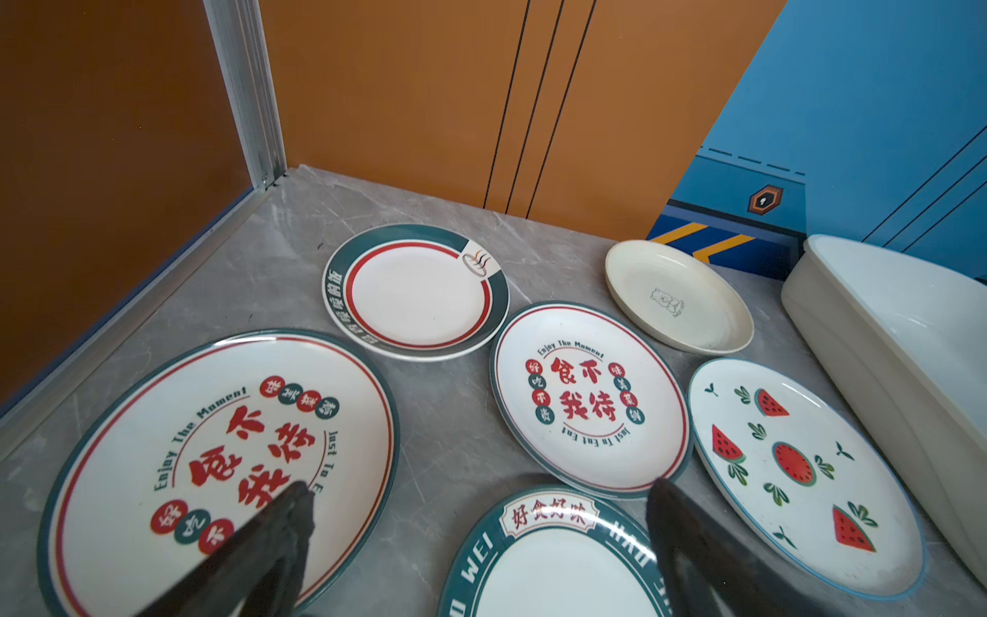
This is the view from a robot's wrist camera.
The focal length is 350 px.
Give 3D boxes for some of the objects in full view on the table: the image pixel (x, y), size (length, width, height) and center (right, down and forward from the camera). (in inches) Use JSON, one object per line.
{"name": "watermelon print oval plate", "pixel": [415, 292], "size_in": [7.6, 7.2, 0.8], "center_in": [-3.2, -0.8, 15.3]}

